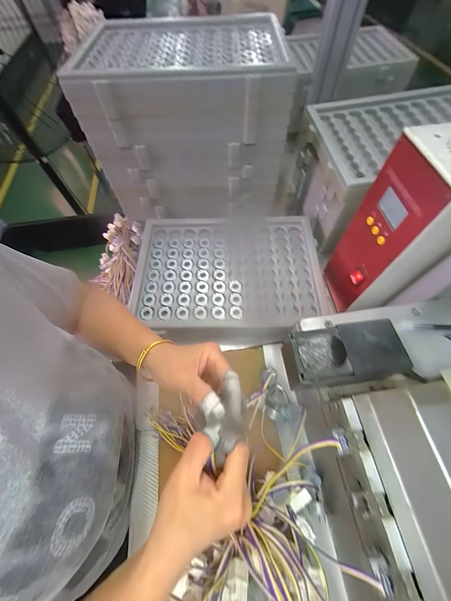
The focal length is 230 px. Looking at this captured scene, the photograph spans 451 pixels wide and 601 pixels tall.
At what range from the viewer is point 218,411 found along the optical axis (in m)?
0.215

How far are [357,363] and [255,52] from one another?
58.5cm

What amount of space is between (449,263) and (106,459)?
17.24 inches

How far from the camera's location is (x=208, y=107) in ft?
1.335

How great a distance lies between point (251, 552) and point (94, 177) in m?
2.129

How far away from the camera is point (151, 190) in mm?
561

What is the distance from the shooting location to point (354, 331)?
0.816ft

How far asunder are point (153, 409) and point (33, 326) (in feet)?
0.790

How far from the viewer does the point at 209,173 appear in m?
0.525

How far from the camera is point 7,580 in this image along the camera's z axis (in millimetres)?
142

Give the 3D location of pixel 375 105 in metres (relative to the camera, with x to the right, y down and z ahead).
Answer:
(0.361, -0.470, 0.559)

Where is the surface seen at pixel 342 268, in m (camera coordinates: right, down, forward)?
(0.235, -0.064, 0.468)

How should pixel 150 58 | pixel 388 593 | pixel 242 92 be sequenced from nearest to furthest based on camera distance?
1. pixel 388 593
2. pixel 242 92
3. pixel 150 58

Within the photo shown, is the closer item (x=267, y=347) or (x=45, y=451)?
(x=45, y=451)

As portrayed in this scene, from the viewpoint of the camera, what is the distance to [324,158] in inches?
19.18

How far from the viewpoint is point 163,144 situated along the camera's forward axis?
0.466 meters

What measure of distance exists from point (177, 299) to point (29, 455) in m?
0.329

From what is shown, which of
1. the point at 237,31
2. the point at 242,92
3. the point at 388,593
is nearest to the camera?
the point at 388,593

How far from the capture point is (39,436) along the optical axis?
0.599 feet

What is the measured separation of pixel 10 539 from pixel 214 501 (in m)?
0.131

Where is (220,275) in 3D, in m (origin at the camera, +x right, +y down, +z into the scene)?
(-0.011, -0.054, 0.504)

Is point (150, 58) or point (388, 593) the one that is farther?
point (150, 58)

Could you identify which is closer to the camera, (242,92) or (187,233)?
(242,92)
